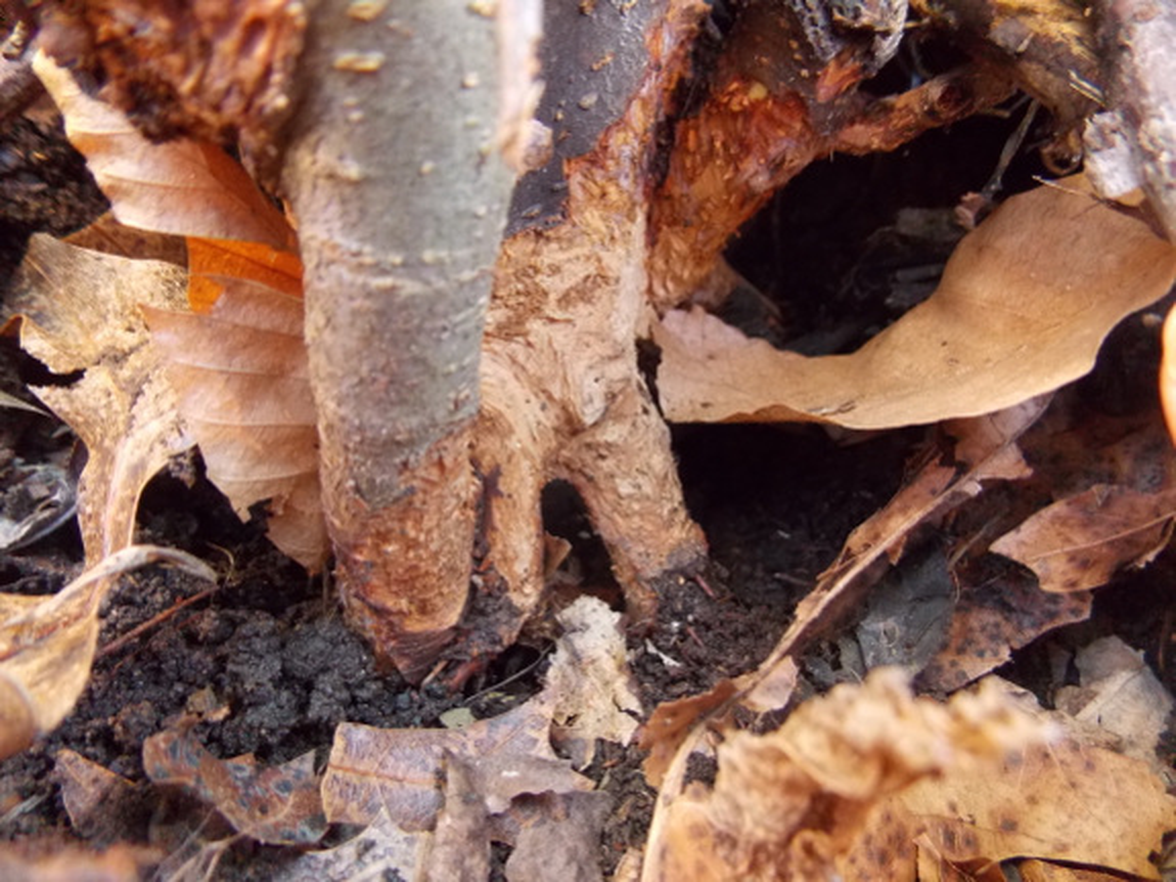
1. how long is the thing, the dry brown leaf at pixel (x=240, y=310)
Round it.
Probably 0.09 meters.
2. what depth is the dry brown leaf at pixel (x=240, y=310) at
Round it.
Its depth is about 0.17 meters.
